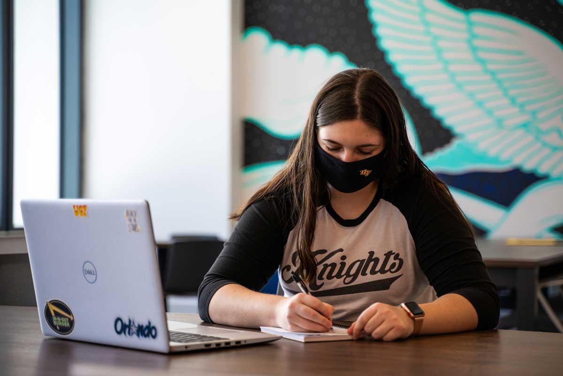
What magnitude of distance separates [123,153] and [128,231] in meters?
4.10

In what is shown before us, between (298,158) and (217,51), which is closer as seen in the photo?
(298,158)

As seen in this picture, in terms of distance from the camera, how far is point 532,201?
14.4 ft

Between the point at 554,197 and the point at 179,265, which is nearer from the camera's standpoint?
the point at 179,265

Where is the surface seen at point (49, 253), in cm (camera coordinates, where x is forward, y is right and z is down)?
(121, -42, 12)

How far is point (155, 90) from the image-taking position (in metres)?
4.95

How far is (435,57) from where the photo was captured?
4613mm

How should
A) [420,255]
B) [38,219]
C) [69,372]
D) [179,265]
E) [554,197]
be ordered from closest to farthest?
[69,372] → [38,219] → [420,255] → [179,265] → [554,197]

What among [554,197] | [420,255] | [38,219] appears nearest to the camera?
[38,219]

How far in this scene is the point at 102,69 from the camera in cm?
505

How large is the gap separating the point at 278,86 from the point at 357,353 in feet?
13.2

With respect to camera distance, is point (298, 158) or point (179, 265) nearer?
point (298, 158)

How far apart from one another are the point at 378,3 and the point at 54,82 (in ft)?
8.01

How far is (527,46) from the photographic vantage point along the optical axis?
174 inches

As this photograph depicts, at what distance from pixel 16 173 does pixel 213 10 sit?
179 centimetres

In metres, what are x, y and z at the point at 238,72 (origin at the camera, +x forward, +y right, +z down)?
(5.07, -0.33, -0.87)

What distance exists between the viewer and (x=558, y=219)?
4328 mm

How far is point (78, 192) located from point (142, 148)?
24.1 inches

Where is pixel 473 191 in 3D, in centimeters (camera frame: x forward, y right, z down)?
(450, 129, 2)

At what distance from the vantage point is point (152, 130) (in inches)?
195

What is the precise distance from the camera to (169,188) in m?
4.93

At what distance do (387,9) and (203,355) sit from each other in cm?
404

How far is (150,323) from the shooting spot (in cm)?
107
